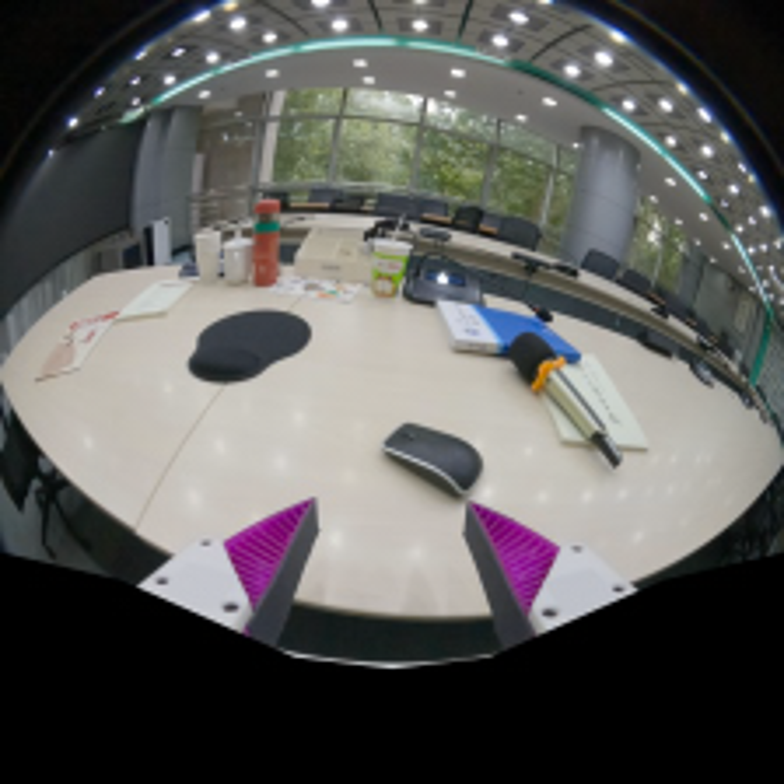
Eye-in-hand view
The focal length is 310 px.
Q1. how long the small dark mouse at (x=439, y=460) is, in metres?
A1. 0.097 meters.

